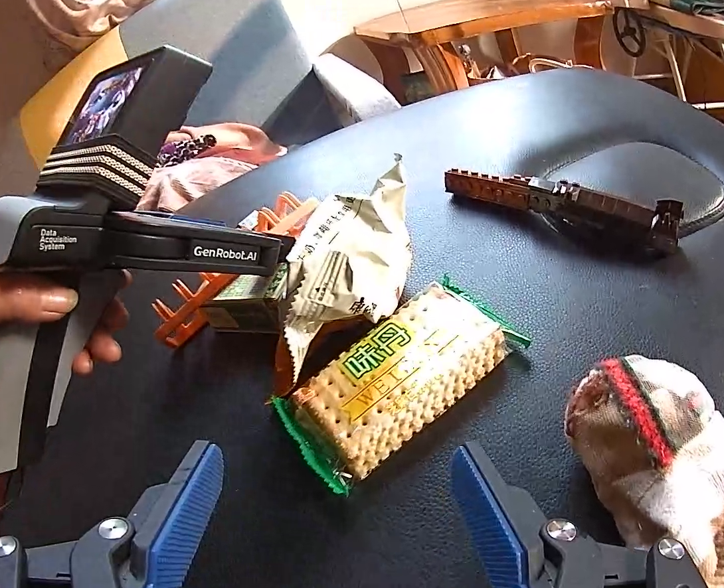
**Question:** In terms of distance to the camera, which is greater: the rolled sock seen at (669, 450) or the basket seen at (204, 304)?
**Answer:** Farther: the basket

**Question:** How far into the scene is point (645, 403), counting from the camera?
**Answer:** Approximately 9.6 cm.

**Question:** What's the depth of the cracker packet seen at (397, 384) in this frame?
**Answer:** Approximately 16.3 cm.

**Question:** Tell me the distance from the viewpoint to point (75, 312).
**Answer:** I'd estimate 14.3 cm.

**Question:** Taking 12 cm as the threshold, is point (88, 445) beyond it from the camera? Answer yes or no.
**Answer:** Yes

